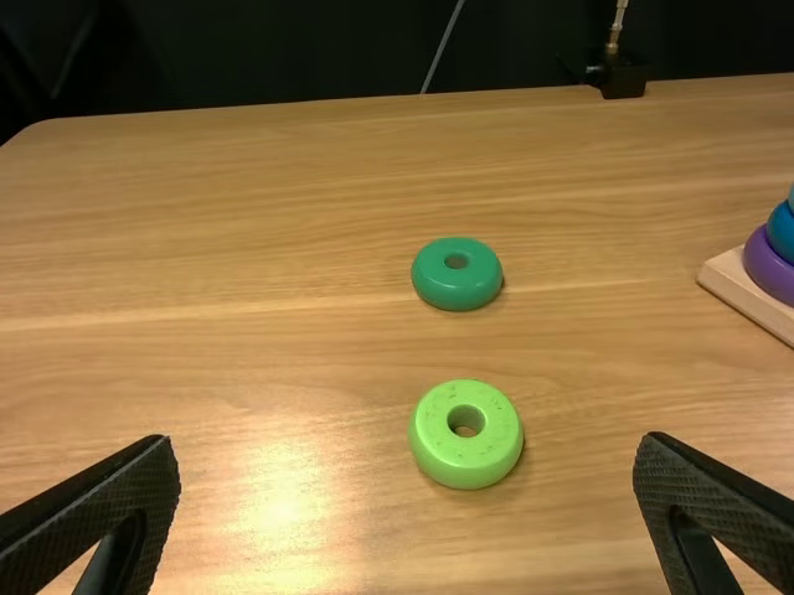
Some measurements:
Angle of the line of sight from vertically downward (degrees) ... 48
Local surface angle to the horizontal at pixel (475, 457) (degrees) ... 4
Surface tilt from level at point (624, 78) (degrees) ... 82
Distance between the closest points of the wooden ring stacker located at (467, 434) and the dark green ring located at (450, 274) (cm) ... 6.7
